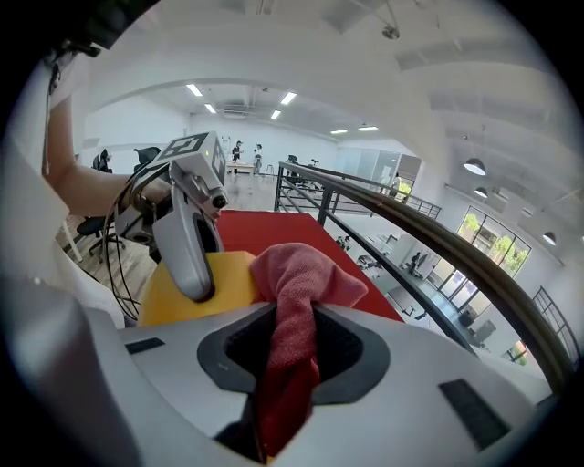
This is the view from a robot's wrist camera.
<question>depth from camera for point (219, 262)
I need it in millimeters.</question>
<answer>Approximately 108 millimeters.</answer>
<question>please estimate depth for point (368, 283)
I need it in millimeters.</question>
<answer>Approximately 398 millimeters.</answer>
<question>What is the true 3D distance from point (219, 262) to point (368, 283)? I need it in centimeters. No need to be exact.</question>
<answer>Approximately 44 centimeters.</answer>
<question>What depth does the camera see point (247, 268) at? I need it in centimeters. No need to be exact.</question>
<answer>Approximately 11 centimeters.</answer>
